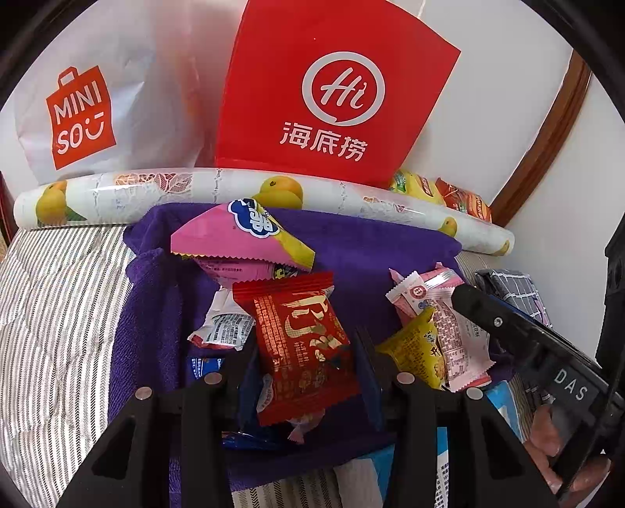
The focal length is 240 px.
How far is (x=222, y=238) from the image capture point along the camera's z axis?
0.13 metres

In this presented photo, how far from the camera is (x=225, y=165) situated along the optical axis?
0.765ft

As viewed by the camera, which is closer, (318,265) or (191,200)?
(191,200)

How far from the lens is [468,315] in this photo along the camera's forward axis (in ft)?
0.39

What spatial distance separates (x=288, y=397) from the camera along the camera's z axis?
94 mm

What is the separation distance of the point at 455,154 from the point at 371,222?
33.2 centimetres

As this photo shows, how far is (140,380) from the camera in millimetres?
96

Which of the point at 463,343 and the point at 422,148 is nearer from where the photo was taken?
the point at 463,343

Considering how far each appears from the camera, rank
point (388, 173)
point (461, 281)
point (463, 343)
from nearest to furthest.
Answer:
point (463, 343), point (461, 281), point (388, 173)

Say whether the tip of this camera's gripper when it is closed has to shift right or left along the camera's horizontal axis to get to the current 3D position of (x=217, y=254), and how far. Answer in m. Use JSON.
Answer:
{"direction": "left", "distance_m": 0.047}

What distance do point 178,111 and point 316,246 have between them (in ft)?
0.66

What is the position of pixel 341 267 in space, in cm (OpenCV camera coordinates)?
(3.4, -0.4, 24.1)

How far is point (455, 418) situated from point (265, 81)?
267mm

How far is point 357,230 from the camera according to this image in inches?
9.91

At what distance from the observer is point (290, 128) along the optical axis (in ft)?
0.70

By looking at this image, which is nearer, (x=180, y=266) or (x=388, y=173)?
(x=180, y=266)

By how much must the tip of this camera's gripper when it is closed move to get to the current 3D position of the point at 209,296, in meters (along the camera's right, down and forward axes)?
(-0.077, -0.016, 0.044)

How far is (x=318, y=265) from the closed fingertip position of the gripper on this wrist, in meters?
0.11

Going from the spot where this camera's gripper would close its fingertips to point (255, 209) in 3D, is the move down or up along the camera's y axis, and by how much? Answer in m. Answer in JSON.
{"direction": "up", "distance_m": 0.075}

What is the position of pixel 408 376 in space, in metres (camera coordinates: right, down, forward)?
(0.036, 0.038, 0.075)

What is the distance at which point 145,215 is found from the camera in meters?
0.18

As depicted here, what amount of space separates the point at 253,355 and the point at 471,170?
58.3 centimetres

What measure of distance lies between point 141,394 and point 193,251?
0.241 ft

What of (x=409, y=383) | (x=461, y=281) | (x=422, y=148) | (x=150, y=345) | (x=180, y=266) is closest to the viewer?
(x=409, y=383)

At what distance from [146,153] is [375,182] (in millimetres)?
267

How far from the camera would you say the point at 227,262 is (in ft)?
0.45

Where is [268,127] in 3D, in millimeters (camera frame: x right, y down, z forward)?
(-41, -146, 210)
